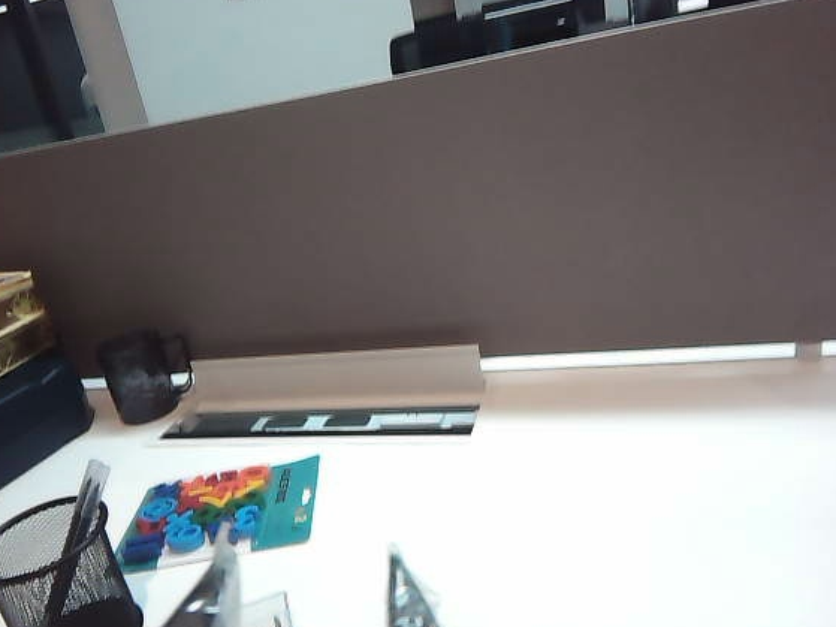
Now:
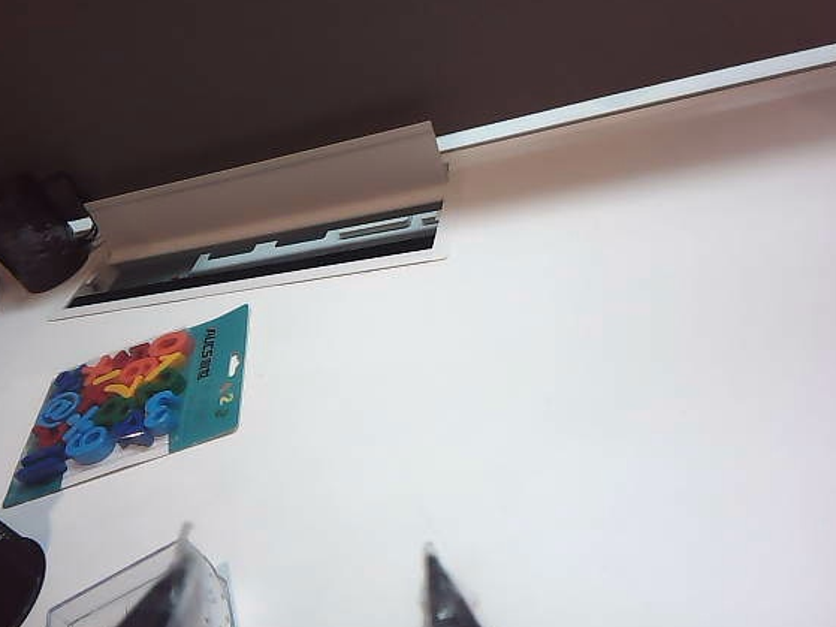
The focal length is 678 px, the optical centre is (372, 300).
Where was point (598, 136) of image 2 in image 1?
[602, 379]
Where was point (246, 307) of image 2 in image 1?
[318, 456]
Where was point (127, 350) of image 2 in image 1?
[218, 474]
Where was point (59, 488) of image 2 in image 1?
[155, 568]
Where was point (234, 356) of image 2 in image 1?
[306, 490]
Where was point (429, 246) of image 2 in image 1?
[468, 433]
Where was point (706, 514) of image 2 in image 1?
out of view
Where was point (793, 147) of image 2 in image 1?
[741, 407]
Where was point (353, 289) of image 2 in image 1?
[407, 456]
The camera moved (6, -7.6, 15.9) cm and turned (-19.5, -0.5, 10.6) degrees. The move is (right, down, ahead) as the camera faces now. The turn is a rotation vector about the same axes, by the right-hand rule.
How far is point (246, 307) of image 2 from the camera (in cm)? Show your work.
Match in image 1: (318, 456)
Lens distortion: small
Corrected for the turn = (318, 456) rotated by (19.5, 0.5, -10.6) degrees = (333, 230)
Parallax in x = 333 - 246 = 87 px
Pixels from centre = 333 - 372 = -39 px
Depth = (focal length × move right - pixels from centre × move ahead) / parallax = (678 × 6 - (-39) × 15.9) / 87 = (4068 - (-620.1)) / 87 = 4688.1 / 87 = 53.9 cm
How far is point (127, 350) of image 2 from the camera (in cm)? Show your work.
Match in image 1: (218, 474)
Lens distortion: small
Corrected for the turn = (218, 474) rotated by (19.5, 0.5, -10.6) degrees = (242, 264)
Parallax in x = 242 - 127 = 115 px
Pixels from centre = 242 - 372 = -130 px
Depth = (focal length × move right - pixels from centre × move ahead) / parallax = (678 × 6 - (-130) × 15.9) / 115 = (4068 - (-2067)) / 115 = 6135 / 115 = 53.3 cm
